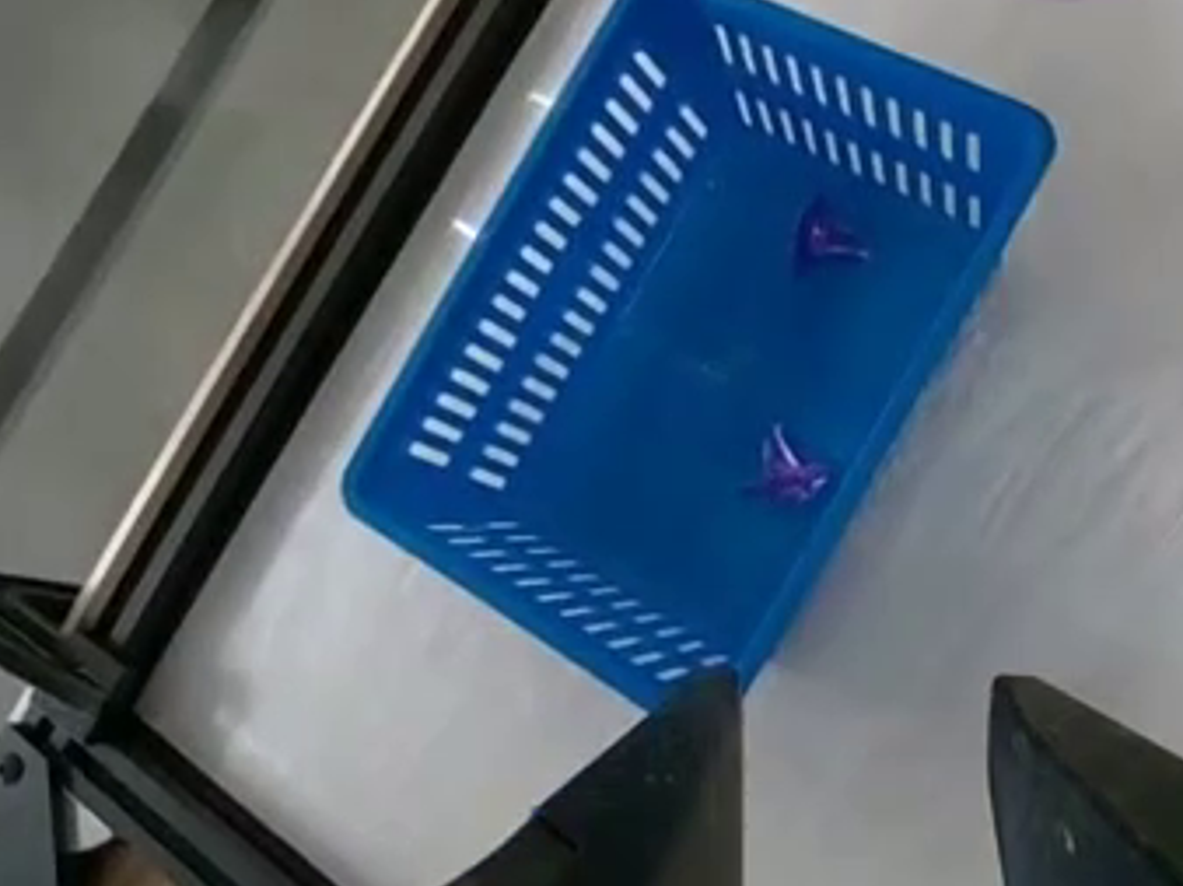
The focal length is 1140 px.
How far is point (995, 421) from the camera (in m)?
0.29
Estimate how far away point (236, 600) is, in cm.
34.5
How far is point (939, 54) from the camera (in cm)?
30.7
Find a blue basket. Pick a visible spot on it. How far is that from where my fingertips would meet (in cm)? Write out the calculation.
Where the fingertips would meet: pixel (870, 723), depth ≈ 11.0 cm
Blue basket: pixel (635, 337), depth ≈ 31.6 cm
Forward = object depth - fingertip depth = 31.6 - 11.0 = 20.6 cm
Right of the fingertips ≈ -4.6 cm
Down from the fingertips ≈ -7.1 cm
Straight-line distance = sqrt(forward^2 + right^2 + down^2) = sqrt(20.6^2 + (-4.6)^2 + (-7.1)^2) = 22.3 cm
